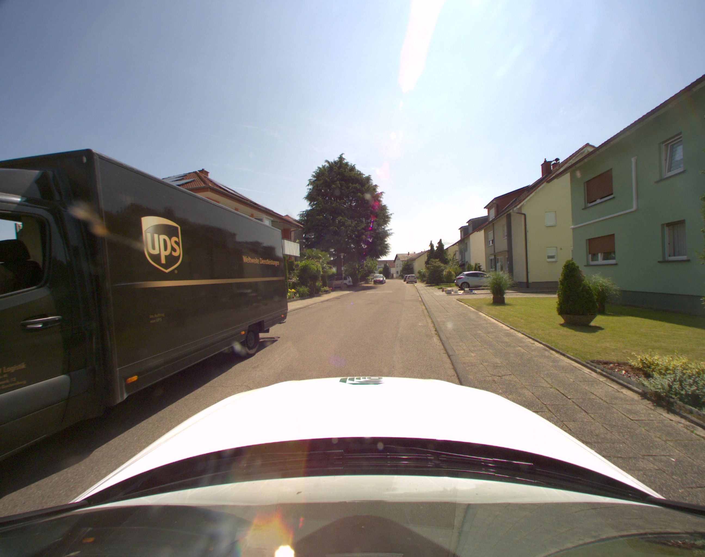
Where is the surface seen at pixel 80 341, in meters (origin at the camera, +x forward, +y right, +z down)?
(2.36, -2.48, 0.57)

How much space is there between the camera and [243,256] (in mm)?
5015

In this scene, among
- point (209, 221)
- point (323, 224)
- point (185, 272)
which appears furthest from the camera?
point (323, 224)

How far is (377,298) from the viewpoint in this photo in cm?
1740

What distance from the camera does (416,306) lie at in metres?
12.7

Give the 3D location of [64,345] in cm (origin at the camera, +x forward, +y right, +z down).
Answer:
(222, -246, 57)

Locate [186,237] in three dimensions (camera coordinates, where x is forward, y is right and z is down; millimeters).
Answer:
(3637, -2354, -540)

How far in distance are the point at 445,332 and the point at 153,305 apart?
6088mm

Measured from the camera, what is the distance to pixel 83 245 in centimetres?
280

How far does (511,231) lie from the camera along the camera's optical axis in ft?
74.0

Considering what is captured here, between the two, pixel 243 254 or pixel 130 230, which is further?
pixel 243 254

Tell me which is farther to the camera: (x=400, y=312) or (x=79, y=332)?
(x=400, y=312)

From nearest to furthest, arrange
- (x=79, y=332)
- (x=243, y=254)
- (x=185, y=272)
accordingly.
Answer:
(x=79, y=332), (x=185, y=272), (x=243, y=254)

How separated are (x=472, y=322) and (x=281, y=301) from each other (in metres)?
5.48

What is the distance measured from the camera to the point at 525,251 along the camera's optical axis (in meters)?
20.4

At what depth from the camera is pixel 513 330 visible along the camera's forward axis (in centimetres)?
645

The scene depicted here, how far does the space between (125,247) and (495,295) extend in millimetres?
12549

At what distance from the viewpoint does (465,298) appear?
14.3m

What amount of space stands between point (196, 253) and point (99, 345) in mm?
1632

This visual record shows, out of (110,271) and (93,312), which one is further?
(110,271)

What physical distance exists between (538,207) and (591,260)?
9.13 meters

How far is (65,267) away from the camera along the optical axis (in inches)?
103

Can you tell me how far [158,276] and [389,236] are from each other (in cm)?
3618
